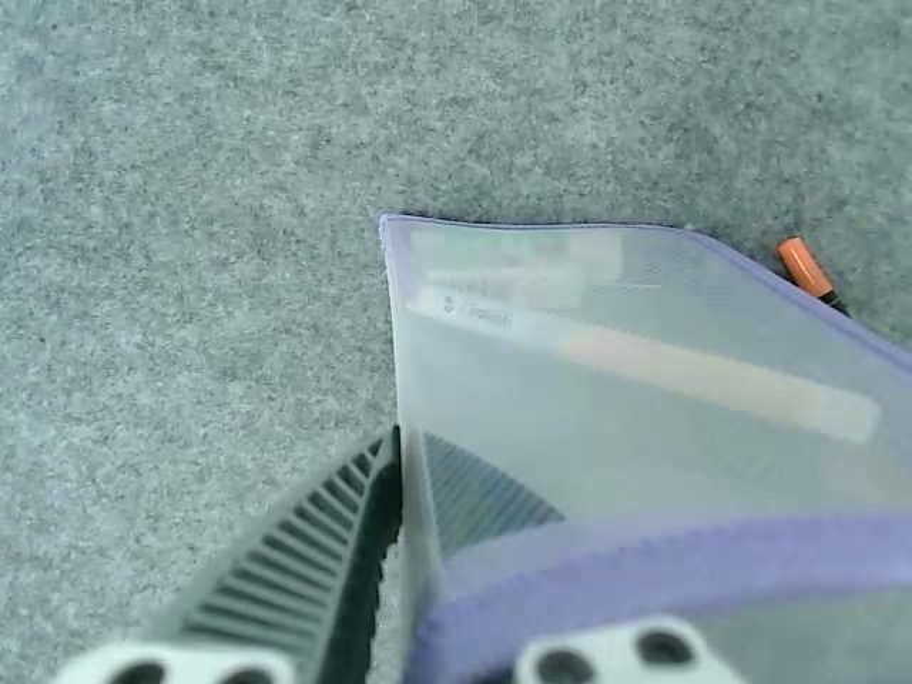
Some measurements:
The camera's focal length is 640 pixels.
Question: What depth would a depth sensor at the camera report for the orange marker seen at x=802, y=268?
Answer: 26.1 centimetres

